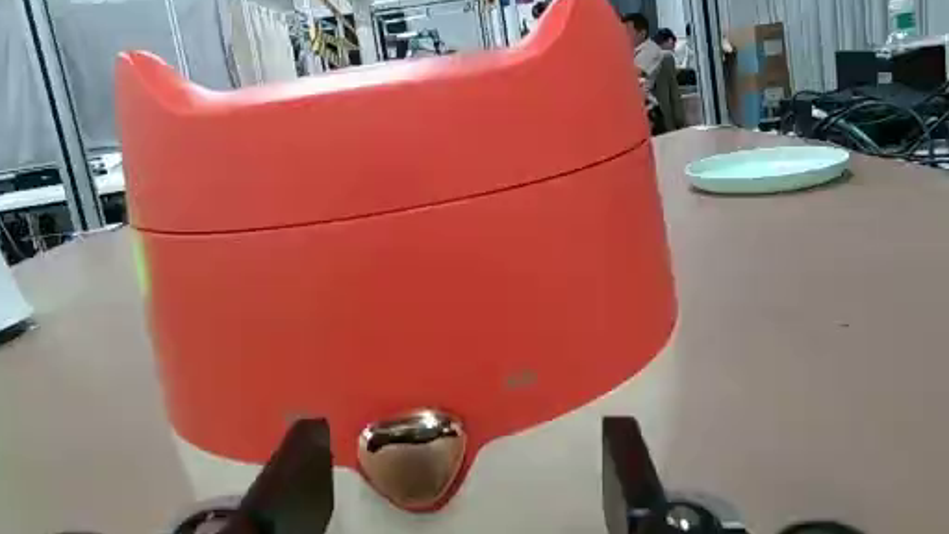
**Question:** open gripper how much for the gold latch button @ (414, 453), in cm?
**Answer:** 2.7 centimetres.

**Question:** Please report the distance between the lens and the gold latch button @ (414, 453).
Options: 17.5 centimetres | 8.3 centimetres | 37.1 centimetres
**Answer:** 17.5 centimetres

